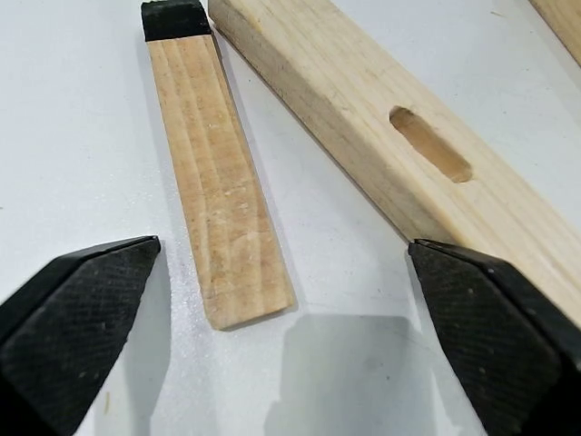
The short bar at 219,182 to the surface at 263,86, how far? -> approximately 0.055 m
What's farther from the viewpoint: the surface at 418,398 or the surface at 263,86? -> the surface at 263,86
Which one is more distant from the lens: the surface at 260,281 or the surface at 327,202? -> the surface at 327,202
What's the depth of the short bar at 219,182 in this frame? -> approximately 0.090 m
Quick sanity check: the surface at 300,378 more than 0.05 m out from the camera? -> yes
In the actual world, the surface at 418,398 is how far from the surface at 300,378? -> approximately 0.037 m
